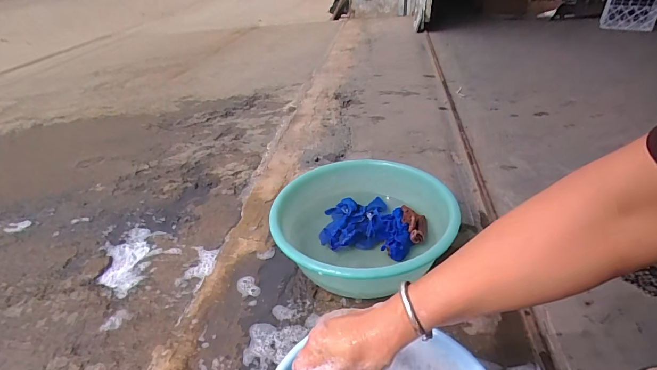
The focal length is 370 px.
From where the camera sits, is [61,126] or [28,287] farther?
[61,126]

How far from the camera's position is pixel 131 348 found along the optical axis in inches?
24.84

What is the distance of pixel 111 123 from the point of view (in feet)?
5.358

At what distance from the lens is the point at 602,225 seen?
27.0 centimetres

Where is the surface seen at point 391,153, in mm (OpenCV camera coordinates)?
(191, -95, 1115)

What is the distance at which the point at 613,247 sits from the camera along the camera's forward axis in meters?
0.270

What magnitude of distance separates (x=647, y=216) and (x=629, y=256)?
0.033 meters

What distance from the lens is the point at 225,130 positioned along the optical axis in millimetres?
1398

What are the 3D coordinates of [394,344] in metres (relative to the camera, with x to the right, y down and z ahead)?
(0.062, 0.148, 0.339)

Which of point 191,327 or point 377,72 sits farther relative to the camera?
point 377,72

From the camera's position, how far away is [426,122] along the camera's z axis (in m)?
1.245

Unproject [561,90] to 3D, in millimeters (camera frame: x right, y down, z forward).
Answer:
(951, -385, 1489)

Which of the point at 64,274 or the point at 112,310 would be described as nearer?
the point at 112,310

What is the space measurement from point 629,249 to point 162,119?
1.658 metres

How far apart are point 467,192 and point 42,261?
104.7cm

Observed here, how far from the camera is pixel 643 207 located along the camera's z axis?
0.832 feet

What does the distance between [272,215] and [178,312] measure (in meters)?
0.248

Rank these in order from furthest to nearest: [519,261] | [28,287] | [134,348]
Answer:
[28,287]
[134,348]
[519,261]

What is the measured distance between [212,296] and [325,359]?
0.414 meters

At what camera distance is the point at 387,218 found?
778 millimetres

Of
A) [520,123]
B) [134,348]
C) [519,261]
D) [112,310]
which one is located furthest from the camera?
[520,123]

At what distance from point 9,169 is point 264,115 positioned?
92.9 centimetres

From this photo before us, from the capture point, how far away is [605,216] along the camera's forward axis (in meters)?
0.268
